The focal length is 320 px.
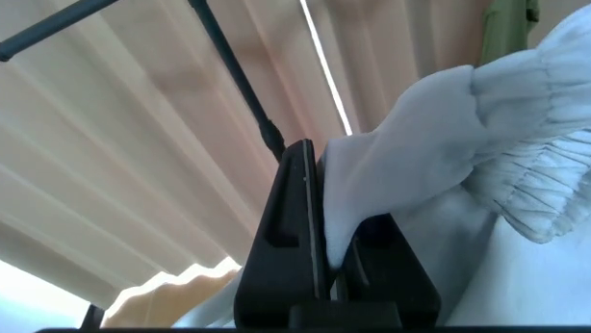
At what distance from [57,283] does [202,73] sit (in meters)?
1.260

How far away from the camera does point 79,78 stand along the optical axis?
2.389ft

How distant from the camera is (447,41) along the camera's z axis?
0.734 meters

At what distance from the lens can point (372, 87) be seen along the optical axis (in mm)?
809

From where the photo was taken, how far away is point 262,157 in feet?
3.162

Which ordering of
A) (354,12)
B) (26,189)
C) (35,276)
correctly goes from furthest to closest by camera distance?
1. (35,276)
2. (26,189)
3. (354,12)

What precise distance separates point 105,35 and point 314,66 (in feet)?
1.519

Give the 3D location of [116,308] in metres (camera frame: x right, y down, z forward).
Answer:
(-0.920, 0.731, 1.594)

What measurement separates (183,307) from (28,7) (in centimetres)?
129.7

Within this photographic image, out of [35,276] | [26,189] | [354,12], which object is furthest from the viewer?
[35,276]

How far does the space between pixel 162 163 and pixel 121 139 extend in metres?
0.133

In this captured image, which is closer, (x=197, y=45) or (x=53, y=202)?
(x=197, y=45)

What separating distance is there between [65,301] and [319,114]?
1.499m

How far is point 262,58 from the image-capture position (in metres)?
0.739

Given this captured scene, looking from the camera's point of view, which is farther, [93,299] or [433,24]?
[93,299]

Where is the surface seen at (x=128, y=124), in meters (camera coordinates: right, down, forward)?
(-0.451, -0.113, 0.839)

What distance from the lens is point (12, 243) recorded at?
118.8 cm

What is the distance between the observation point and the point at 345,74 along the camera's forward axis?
2.526 ft

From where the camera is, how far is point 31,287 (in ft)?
4.330

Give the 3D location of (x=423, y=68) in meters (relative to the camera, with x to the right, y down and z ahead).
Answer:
(0.319, -0.244, 0.780)

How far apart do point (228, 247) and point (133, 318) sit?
0.695m

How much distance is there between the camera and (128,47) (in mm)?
684

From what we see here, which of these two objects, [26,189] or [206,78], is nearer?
[206,78]
